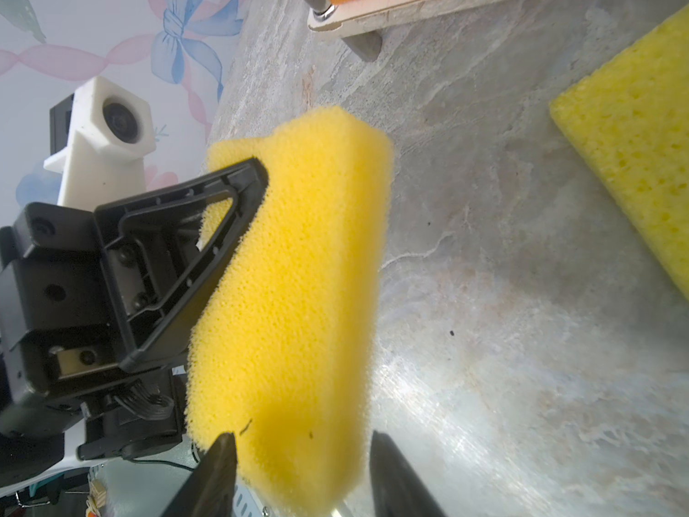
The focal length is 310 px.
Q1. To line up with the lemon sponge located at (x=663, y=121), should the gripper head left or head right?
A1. Right

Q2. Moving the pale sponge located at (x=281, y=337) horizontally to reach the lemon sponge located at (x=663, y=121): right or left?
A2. Right

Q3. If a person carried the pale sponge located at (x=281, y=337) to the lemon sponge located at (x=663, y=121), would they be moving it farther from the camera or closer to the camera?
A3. Farther

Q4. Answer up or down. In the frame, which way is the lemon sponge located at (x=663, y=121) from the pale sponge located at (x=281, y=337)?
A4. Up

